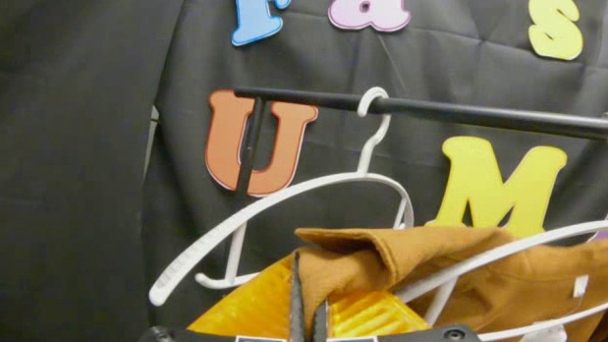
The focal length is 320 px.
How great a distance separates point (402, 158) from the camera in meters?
0.684

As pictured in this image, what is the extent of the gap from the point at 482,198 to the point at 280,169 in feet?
1.571

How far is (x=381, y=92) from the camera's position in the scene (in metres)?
0.254

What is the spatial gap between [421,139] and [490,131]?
168 mm

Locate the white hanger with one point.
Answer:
(275, 199)

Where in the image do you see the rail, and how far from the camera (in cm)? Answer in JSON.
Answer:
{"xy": [470, 115], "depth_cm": 20.2}

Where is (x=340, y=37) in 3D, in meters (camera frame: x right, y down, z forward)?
(0.091, -0.375, 0.715)

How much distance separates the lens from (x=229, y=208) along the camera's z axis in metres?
0.800

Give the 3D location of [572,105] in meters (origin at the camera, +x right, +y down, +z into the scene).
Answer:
(0.670, -0.144, 0.557)

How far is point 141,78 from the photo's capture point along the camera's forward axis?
2.420ft

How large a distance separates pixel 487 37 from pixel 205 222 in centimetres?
90.8

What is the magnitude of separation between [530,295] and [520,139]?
614 mm

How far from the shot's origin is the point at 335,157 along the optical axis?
71.9 centimetres

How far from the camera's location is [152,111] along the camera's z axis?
81.1cm

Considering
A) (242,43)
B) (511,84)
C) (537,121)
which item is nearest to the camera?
(537,121)

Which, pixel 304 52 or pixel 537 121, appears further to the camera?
pixel 304 52

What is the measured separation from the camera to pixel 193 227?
82.9 cm

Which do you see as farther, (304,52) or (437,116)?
(304,52)

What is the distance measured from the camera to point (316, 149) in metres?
0.729

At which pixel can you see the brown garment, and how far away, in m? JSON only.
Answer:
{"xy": [529, 288], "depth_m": 0.144}
